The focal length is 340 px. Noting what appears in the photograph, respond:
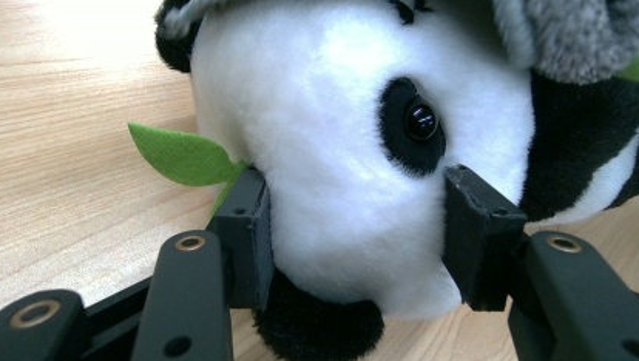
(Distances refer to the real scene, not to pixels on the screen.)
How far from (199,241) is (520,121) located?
0.306 feet

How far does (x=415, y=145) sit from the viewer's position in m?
0.08

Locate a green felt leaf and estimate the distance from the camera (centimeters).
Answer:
(182, 158), 9.9 centimeters

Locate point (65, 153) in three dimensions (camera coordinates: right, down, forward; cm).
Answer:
(-10.5, -1.1, 13.8)

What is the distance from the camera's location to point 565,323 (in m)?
0.05

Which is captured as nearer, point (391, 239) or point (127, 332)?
point (127, 332)

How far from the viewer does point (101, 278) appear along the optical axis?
12.0 centimetres

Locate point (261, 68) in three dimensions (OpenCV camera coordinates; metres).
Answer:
(-0.016, -0.030, 0.091)

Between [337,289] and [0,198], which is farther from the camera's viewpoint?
[0,198]

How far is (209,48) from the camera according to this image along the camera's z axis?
89 millimetres

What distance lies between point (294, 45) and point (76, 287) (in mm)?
111

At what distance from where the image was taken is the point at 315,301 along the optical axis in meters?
0.09

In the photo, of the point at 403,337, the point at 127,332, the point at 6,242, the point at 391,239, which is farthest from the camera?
the point at 403,337

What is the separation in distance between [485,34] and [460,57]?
0.40 inches

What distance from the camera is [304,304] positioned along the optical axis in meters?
0.09

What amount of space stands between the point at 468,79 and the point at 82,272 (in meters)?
0.14

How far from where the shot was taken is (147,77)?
17.0 centimetres

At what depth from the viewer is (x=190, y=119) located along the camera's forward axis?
0.17 metres
